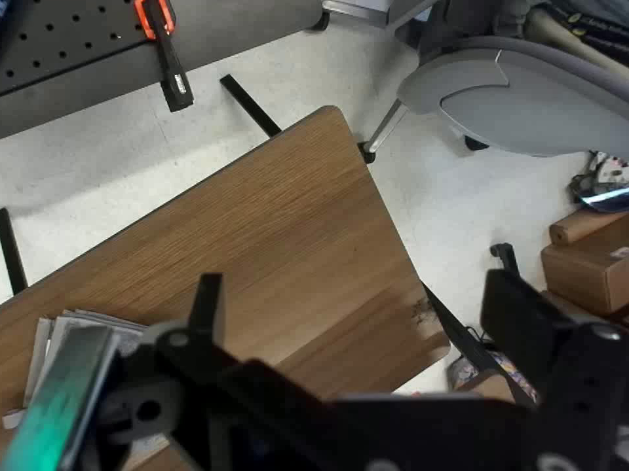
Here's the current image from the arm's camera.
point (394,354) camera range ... 760mm
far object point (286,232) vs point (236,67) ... point (236,67)
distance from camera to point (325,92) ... 1364mm
